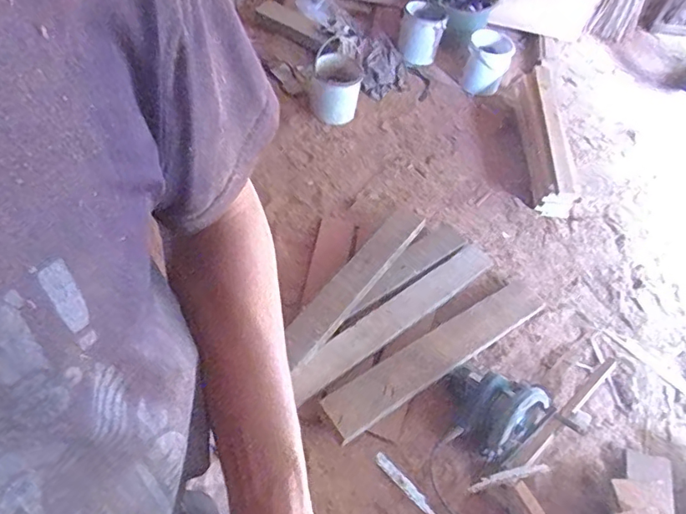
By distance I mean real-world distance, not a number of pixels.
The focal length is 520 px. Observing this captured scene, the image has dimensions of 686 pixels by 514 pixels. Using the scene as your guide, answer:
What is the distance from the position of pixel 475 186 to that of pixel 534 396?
30.37 inches

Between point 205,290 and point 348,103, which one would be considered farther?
point 348,103

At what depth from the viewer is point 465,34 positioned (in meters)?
1.874

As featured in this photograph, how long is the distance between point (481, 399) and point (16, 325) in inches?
47.80

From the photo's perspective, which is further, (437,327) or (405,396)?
(437,327)

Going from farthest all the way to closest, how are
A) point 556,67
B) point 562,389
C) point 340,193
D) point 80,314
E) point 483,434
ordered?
point 556,67
point 340,193
point 562,389
point 483,434
point 80,314

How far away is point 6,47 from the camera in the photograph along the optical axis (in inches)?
6.46

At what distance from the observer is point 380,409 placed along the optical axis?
3.994 feet

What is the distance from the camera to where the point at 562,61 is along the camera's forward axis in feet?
6.730

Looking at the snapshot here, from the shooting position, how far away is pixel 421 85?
189.3cm

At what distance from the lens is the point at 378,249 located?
1.468 metres

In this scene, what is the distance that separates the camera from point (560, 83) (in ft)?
6.220

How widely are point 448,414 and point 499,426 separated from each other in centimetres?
12.6

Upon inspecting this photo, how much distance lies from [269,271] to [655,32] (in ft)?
6.674

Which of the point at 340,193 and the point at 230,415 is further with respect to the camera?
the point at 340,193

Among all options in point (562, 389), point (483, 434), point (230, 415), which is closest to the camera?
point (230, 415)

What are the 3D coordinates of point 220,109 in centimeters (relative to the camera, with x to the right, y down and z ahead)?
(-7.3, -8.8, 31.2)

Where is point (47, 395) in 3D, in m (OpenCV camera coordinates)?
(-0.116, 0.054, 0.205)

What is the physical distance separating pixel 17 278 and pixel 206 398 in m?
0.217

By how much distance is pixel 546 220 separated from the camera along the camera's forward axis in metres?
1.643

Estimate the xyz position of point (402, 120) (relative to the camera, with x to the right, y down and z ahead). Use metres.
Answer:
(0.209, -0.479, 1.842)

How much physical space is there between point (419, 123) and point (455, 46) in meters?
0.333

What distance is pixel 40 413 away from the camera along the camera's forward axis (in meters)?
0.208
